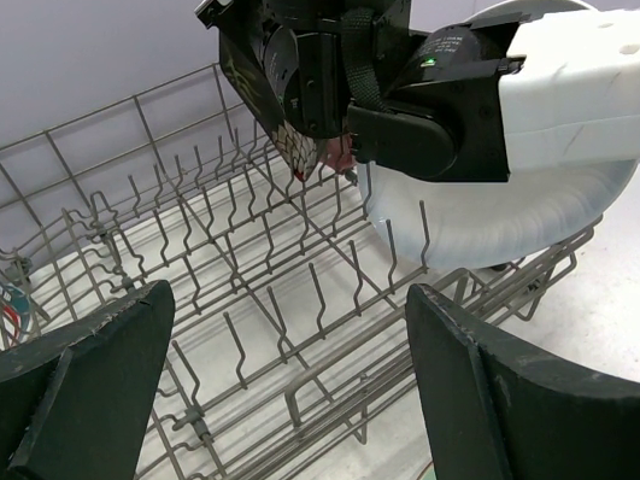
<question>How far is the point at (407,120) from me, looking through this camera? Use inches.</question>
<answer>8.9 in.</answer>
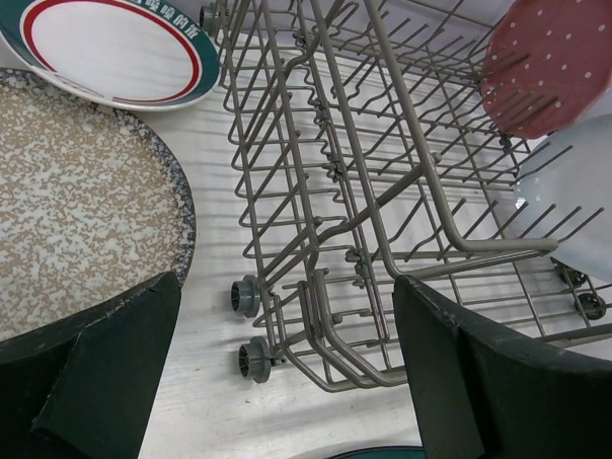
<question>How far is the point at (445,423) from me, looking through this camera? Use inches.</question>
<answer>3.7 in.</answer>
